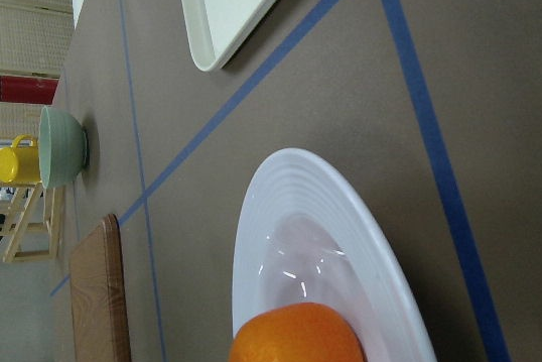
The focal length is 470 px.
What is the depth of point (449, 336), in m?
0.195
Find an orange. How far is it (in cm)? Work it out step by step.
Position in the image: (296, 354)
Opposite edges: (230, 354), (363, 354)
Span in pixels = 363 − 230 = 133 px
Physical span ≈ 5.5 cm
Depth = focal length × physical span ÷ span in pixels = 470 × 5.5 ÷ 133 = 19.4 cm
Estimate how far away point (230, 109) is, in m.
0.356
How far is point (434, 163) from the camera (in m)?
0.202
